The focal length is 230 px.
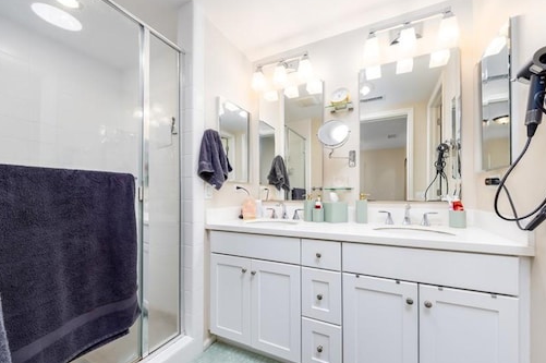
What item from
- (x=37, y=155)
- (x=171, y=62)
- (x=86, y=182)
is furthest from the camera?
(x=171, y=62)

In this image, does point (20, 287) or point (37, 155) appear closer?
point (20, 287)

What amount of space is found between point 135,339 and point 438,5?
2.65m

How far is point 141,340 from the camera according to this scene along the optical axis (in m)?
1.23

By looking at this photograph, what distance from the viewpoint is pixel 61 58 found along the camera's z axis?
61.0 inches

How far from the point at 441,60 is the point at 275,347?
1.96 m

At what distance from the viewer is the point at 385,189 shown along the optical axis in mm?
1479

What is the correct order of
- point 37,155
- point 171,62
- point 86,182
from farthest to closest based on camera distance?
point 171,62 > point 37,155 > point 86,182

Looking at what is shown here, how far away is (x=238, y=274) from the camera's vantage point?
1.34 m

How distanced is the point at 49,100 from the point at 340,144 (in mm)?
1779

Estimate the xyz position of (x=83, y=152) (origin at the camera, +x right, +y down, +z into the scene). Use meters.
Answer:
(-1.04, -0.16, 1.36)

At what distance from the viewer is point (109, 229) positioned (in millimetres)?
1074

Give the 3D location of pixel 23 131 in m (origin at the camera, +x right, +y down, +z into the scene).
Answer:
(-1.28, -0.25, 1.30)

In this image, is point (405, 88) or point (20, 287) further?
point (405, 88)

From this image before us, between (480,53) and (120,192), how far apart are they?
2029 mm

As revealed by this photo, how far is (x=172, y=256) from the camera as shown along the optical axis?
1.48 m

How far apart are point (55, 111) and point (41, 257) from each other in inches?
36.6

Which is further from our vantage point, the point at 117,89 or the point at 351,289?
the point at 117,89

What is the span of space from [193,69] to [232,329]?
5.28 ft

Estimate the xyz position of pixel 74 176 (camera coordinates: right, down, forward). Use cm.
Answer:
(-80, -2, 100)

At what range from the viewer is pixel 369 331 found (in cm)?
96

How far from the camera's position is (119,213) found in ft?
3.63

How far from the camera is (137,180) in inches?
52.4
